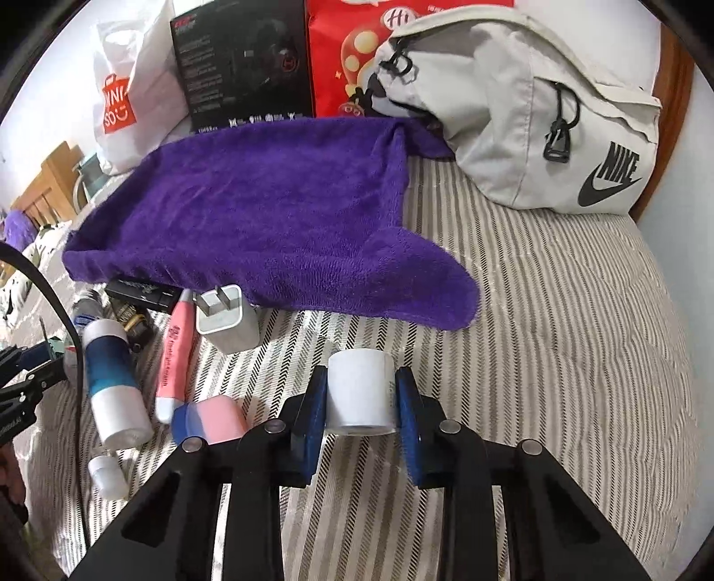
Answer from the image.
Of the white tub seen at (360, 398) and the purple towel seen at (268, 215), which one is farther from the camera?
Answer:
The purple towel.
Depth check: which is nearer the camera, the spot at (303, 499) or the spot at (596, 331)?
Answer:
The spot at (303, 499).
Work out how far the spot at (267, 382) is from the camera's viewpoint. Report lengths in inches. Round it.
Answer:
5 inches.
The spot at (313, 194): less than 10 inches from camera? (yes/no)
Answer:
Yes.
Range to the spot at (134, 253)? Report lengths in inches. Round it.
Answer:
5 inches.
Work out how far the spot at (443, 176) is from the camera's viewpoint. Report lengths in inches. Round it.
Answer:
9 inches.
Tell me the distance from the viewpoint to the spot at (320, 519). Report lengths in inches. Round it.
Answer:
4 inches.
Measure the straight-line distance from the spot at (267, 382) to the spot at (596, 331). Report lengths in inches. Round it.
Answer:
9 inches.
